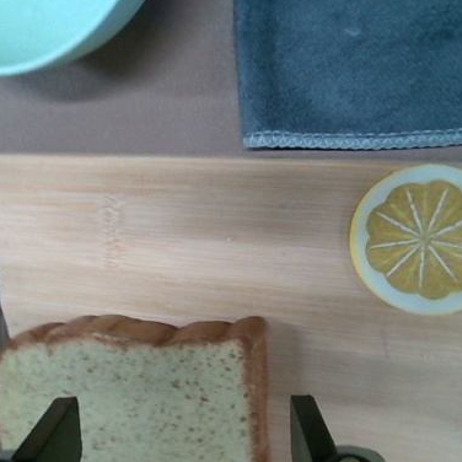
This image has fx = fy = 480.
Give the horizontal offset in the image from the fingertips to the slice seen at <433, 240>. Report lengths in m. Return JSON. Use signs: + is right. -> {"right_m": 0.093}
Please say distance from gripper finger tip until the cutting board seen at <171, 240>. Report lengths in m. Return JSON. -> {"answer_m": 0.079}
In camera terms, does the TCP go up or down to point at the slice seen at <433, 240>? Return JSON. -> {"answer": "up"}
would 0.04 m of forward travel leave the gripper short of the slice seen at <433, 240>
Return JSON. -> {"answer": false}
